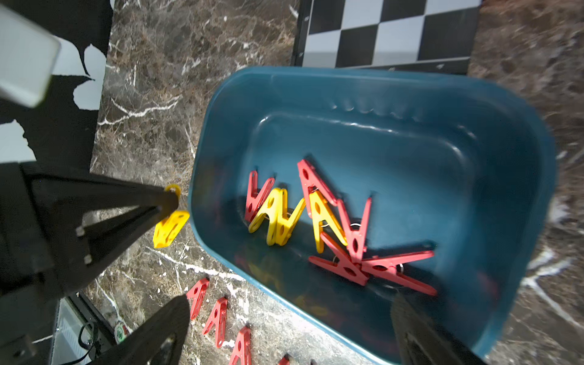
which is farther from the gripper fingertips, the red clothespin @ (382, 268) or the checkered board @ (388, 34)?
checkered board
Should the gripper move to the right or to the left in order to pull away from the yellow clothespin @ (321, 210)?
left
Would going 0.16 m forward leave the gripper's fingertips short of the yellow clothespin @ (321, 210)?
No
